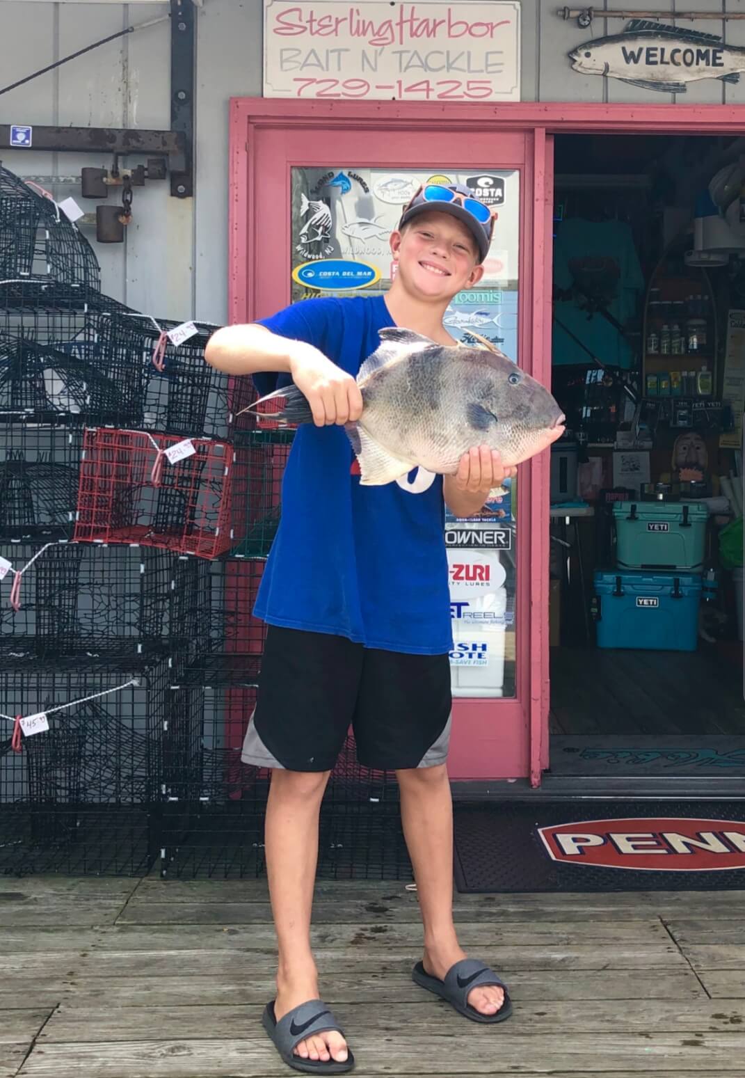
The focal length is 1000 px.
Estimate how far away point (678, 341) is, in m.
7.684
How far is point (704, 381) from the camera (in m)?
7.613
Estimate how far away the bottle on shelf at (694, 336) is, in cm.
765.6
